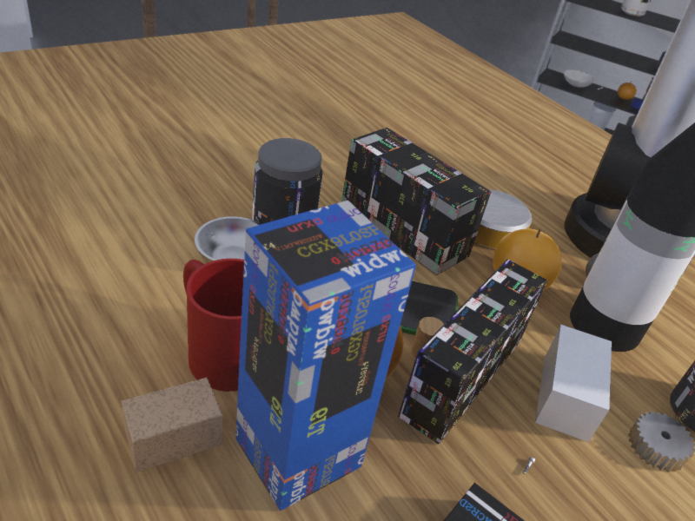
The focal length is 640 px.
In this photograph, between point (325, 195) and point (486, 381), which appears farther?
point (325, 195)

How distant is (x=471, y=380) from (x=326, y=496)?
14.5cm

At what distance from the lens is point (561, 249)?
78.9 centimetres

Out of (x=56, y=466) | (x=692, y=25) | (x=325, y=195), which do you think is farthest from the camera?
(x=325, y=195)

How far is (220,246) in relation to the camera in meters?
0.697

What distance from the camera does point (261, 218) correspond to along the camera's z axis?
2.311 feet

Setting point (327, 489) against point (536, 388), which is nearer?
point (327, 489)

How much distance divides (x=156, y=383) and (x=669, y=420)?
45.4 cm

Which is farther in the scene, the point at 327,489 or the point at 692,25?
the point at 692,25

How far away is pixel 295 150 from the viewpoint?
689 mm

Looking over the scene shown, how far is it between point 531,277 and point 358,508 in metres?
0.260

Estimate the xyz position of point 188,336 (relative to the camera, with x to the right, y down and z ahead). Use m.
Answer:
(-0.134, 0.064, 0.543)

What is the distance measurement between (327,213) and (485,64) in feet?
3.028

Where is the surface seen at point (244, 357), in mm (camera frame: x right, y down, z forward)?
(-72, 68, 449)

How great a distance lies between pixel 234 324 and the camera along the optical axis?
50.5cm

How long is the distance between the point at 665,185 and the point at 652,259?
0.237 ft

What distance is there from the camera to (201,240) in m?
0.679

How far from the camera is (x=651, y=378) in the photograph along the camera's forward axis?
64.0cm

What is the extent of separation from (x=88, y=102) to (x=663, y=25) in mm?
2008

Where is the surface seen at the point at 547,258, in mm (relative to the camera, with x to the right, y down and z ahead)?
(209, -2, 671)

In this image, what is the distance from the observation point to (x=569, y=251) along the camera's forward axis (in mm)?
788

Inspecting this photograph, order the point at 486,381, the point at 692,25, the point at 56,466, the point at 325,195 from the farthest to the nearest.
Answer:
the point at 325,195 → the point at 692,25 → the point at 486,381 → the point at 56,466

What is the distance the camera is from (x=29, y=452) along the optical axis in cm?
48.7
